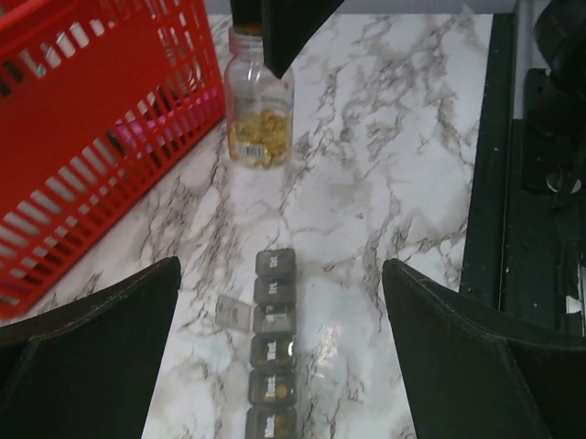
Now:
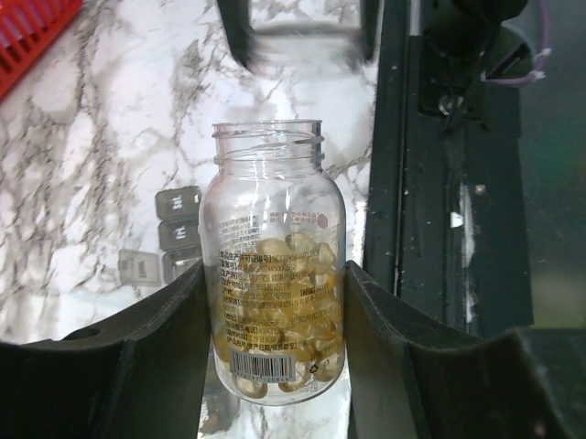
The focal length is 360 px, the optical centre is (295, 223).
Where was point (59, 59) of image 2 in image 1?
[203, 149]
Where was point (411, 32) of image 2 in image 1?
[514, 116]
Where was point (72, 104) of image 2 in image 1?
[206, 181]
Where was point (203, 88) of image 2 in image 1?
[309, 169]
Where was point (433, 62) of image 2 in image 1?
[539, 142]
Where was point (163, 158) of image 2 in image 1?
[268, 225]
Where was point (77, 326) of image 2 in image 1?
[176, 363]
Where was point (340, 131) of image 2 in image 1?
[434, 206]
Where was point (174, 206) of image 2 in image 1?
[271, 264]
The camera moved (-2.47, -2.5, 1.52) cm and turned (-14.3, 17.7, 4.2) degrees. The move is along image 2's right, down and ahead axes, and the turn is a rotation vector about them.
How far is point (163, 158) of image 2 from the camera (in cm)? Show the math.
Match in image 1: (268, 225)
Lens distortion: small
Corrected for the turn = (268, 225) rotated by (14.3, -17.7, -4.2) degrees = (143, 136)
Shift in y = 136 − 158 = -22 px
Pixels from centre = 136 − 223 = -87 px
Depth = (focal length × move down − pixels from centre × move ahead) ÷ shift = (360 × (-2.5) − (-87) × 1.52) ÷ (-22) = (-900 − (-132.24)) ÷ (-22) = -767.76 ÷ (-22) = 34.9 cm
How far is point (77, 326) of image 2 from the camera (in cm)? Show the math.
Match in image 1: (176, 363)
Lens distortion: small
Corrected for the turn = (176, 363) rotated by (14.3, -17.7, -4.2) degrees = (57, 293)
Shift in y = 293 − 326 = -33 px
Pixels from centre = 293 − 223 = 70 px
Depth = (focal length × move down − pixels from centre × move ahead) ÷ shift = (360 × (-2.5) − 70 × 1.52) ÷ (-33) = (-900 − 106.4) ÷ (-33) = -1006.4 ÷ (-33) = 30.5 cm
